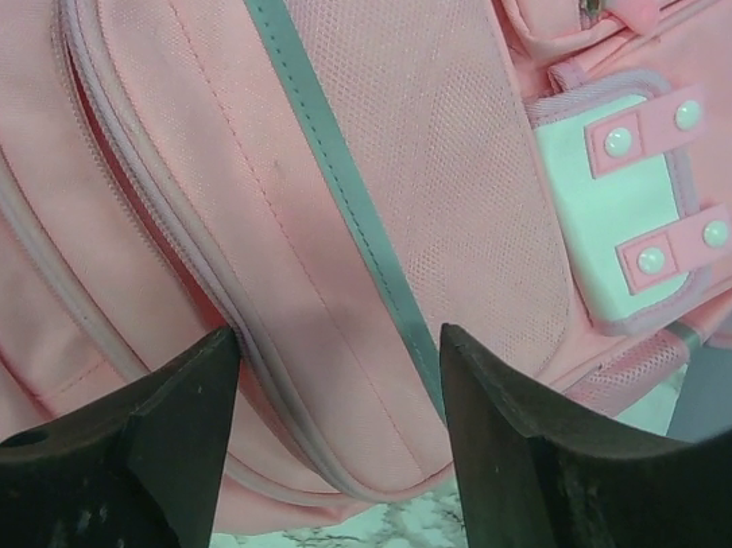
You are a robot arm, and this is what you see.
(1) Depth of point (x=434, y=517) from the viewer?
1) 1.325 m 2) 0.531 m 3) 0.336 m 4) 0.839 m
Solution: 3
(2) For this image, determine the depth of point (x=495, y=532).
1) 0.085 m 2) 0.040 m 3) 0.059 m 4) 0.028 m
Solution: 1
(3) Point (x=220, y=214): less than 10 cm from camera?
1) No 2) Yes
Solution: 1
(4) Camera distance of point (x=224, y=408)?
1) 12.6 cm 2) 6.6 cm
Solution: 1
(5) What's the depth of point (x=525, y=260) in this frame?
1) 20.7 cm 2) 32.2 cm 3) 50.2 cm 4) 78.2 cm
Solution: 1
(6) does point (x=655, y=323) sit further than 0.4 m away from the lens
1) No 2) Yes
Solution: 1
